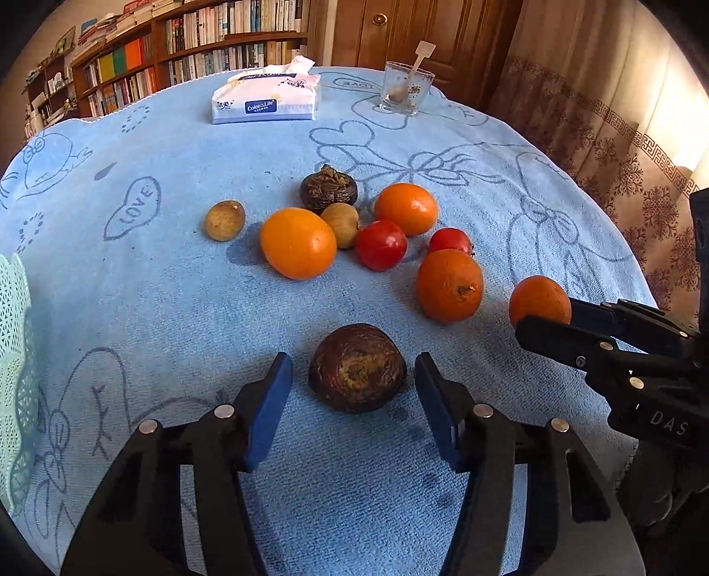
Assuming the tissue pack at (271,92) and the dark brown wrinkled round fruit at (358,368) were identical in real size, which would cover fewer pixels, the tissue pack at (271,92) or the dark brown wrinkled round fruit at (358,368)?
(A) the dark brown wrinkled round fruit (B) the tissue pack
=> (B) the tissue pack
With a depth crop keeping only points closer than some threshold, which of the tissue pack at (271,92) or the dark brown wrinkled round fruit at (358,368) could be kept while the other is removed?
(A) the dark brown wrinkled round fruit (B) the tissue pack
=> (A) the dark brown wrinkled round fruit
